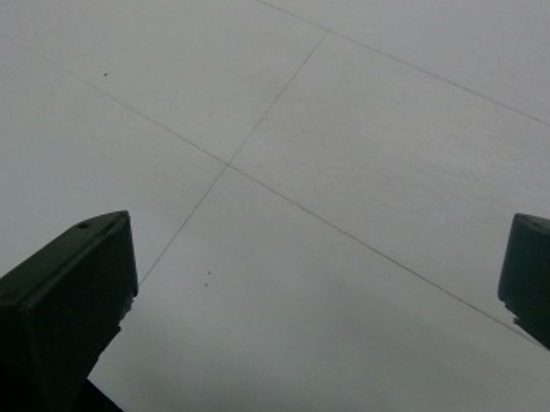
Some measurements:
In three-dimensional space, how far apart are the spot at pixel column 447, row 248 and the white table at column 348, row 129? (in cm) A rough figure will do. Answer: around 7 cm
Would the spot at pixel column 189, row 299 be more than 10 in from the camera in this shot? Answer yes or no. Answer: no
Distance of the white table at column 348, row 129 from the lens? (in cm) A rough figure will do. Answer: around 18 cm
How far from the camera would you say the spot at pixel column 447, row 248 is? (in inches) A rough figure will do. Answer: around 6 in
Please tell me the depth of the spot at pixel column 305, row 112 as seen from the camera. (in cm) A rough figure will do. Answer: around 19 cm
